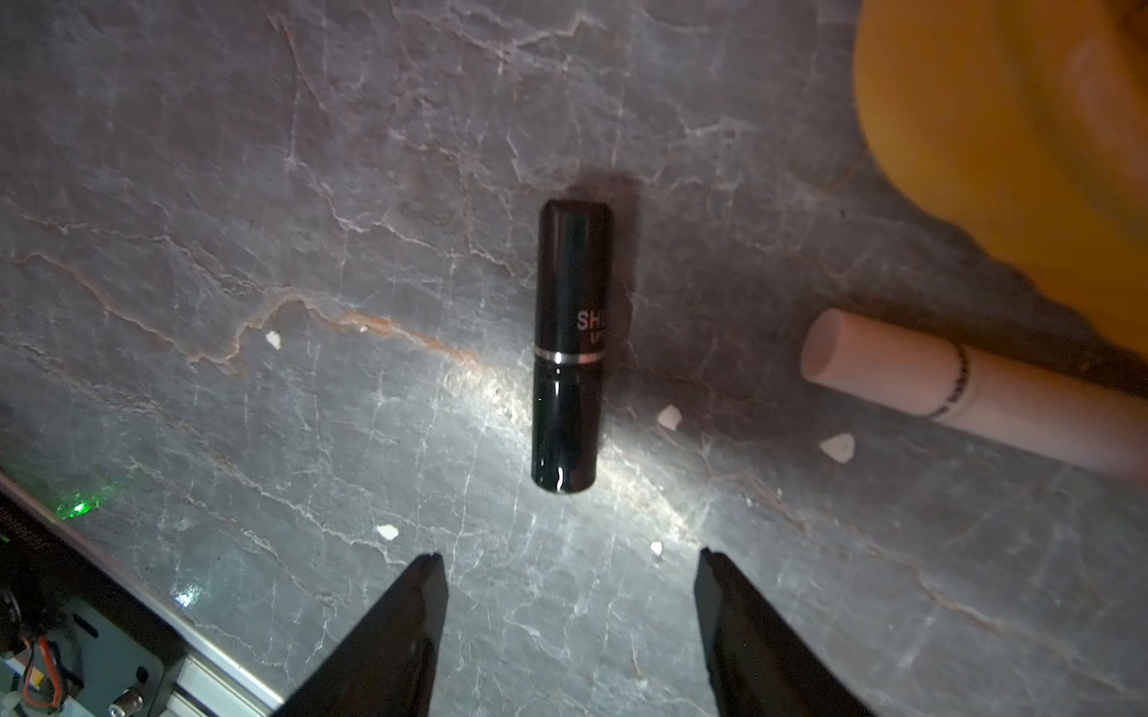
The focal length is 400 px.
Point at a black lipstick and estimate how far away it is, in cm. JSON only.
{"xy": [570, 348], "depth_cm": 10.6}
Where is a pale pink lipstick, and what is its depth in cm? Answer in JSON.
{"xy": [919, 382], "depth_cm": 9.4}
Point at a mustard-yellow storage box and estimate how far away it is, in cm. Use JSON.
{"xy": [1005, 123], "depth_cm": 9.2}
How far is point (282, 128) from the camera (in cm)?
13.0
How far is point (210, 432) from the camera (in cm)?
16.5
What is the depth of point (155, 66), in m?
0.135
